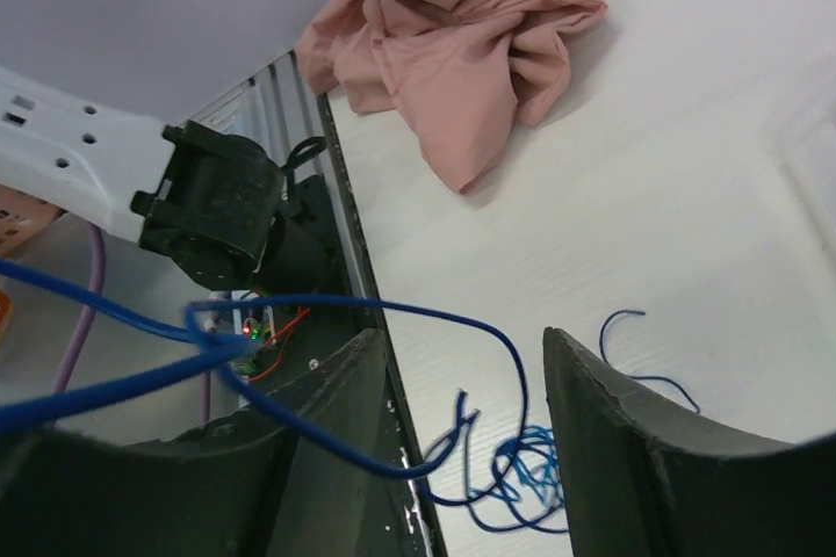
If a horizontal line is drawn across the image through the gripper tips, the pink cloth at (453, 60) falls above it.
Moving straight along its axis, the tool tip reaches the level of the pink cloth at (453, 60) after 28 centimeters.
